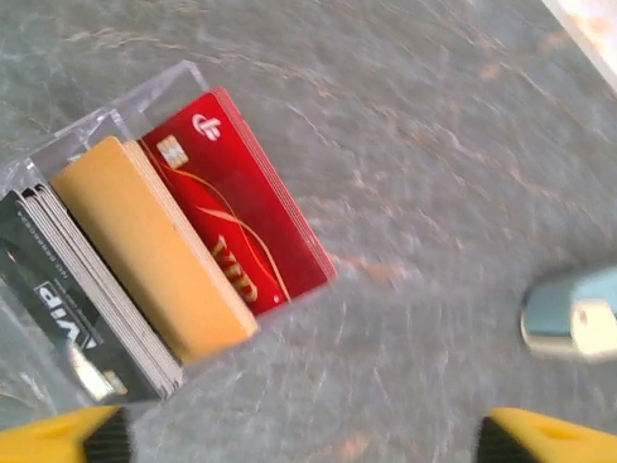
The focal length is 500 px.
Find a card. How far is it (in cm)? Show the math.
Location: (206, 154)
Edge pixels: (179, 112), (296, 297)
Size in the image = √((296 - 179)² + (297 - 112)²) = 219 px
Physical size ≈ 8.4 cm
Distance = focal length · physical size / size in the image = 500 · 8.4 / 219 = 19.2 cm
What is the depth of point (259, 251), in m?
0.20
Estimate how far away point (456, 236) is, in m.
0.32
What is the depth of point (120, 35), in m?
0.23
